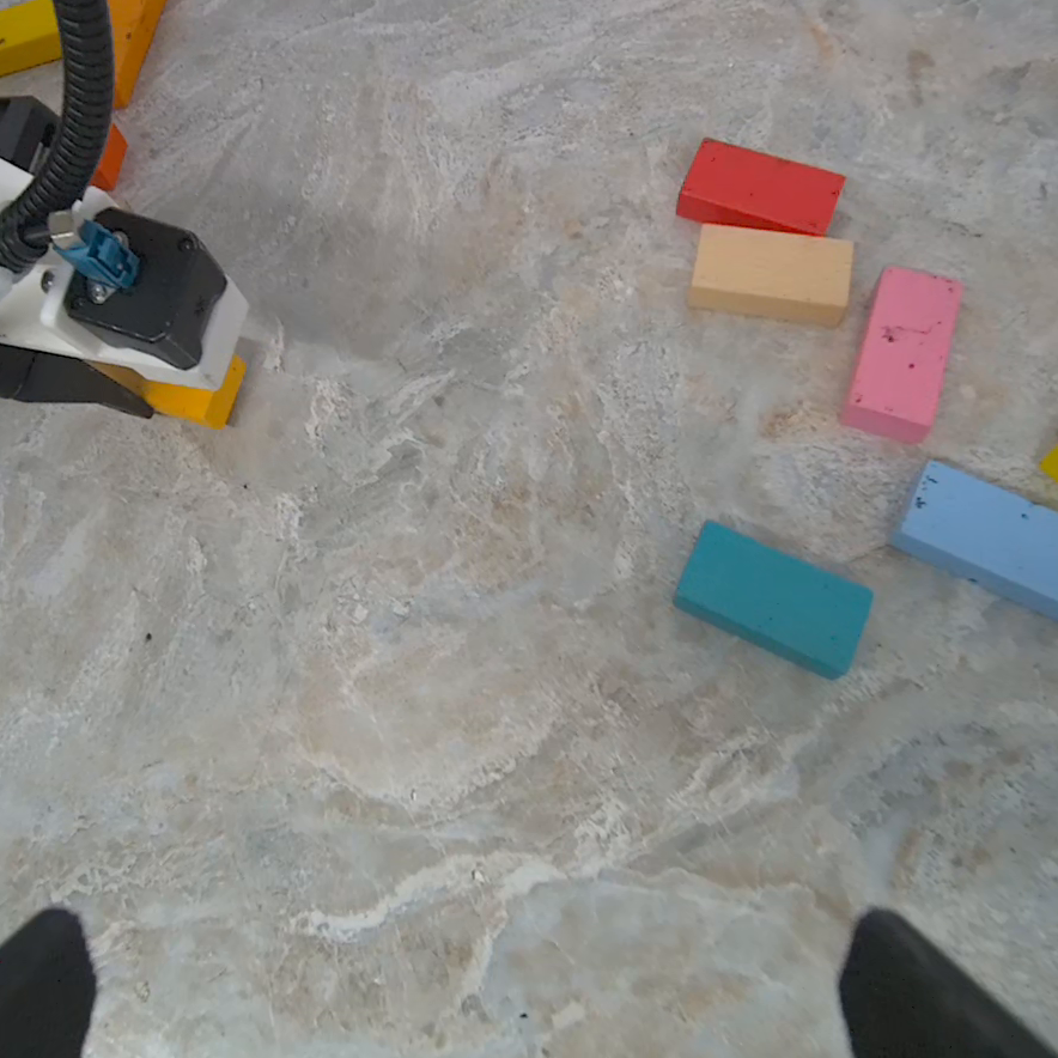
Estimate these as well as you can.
### Could a parallel gripper set to 2 cm close around the blue block located at x=752, y=589? Reply YES or NO.
NO

### Give me the longest visible dimension of the pink block located at x=911, y=320.
6.4 cm

### Compare the blue block located at x=752, y=589 with the red block located at x=743, y=189: which one is closer to the camera?
The blue block

### In three-dimensional space, how far apart are the blue block located at x=752, y=589 and the red block located at x=743, y=189?
16.2 cm

